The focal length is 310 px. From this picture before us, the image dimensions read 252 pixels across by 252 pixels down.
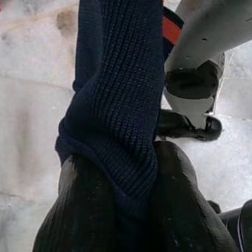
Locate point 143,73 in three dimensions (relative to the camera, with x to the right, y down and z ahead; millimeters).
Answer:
(4, -12, 74)

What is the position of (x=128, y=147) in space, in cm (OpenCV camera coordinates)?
(0.0, 0.5, 6.8)

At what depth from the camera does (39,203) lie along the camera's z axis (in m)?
0.755

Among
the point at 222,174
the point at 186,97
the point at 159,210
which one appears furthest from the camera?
the point at 222,174

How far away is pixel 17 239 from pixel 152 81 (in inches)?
30.30

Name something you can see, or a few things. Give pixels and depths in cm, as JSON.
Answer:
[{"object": "navy garment", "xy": [119, 102], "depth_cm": 7.0}]

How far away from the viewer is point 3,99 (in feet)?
2.733

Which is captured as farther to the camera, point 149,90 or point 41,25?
point 41,25

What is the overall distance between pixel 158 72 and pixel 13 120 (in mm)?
799

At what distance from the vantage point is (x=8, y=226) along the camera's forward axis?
74.2 centimetres

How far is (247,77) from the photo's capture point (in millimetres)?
855

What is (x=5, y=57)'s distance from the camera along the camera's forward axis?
2.850 feet

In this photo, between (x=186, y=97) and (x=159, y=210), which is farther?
(x=186, y=97)

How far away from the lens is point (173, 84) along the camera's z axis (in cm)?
46.2

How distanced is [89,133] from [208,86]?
41.1 cm

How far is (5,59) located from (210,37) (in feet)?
2.223

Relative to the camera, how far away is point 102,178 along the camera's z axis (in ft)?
0.218

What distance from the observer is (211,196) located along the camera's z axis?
756mm
